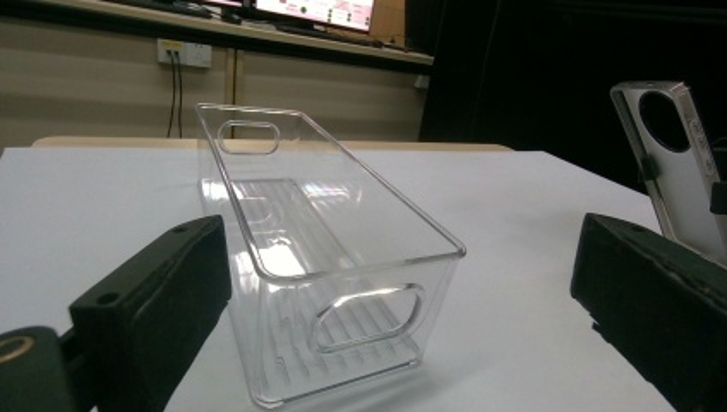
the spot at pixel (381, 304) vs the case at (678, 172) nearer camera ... spot at pixel (381, 304)
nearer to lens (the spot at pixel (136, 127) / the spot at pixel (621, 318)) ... spot at pixel (621, 318)
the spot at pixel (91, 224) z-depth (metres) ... 0.262
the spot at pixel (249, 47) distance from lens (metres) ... 1.085
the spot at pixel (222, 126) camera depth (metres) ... 0.327
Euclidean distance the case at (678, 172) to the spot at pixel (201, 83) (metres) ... 1.443
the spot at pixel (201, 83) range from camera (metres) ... 1.377
